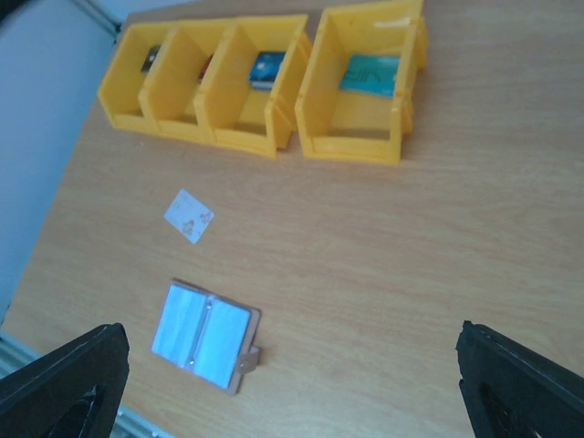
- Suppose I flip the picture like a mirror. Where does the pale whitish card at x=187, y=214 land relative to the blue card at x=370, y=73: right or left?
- Right.
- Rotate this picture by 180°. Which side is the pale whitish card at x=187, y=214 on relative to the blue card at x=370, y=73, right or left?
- Right.
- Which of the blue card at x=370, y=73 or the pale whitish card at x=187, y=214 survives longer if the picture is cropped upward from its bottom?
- The blue card.
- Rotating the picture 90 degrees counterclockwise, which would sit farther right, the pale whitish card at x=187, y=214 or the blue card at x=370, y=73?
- The pale whitish card.
